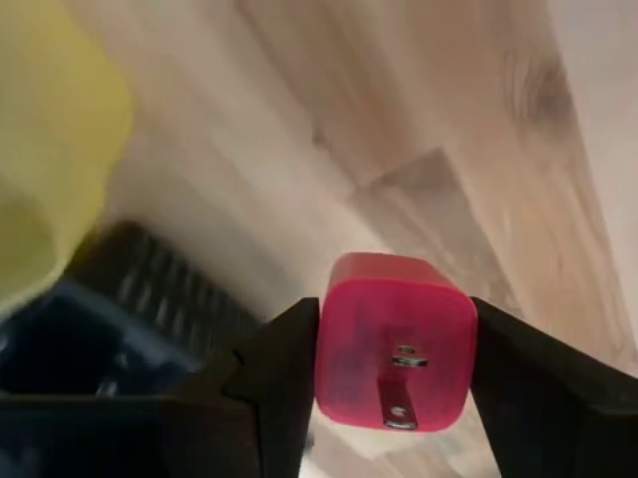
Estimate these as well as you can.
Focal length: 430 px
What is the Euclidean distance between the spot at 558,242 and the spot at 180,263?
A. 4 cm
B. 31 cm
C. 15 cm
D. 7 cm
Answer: C.
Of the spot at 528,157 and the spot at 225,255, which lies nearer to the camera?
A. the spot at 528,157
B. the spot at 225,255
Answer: A.
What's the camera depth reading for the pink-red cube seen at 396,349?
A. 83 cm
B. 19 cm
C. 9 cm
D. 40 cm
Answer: C.
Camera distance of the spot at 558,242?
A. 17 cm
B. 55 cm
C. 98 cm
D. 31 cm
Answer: A.
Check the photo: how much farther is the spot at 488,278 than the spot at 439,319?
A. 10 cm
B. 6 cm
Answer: A.
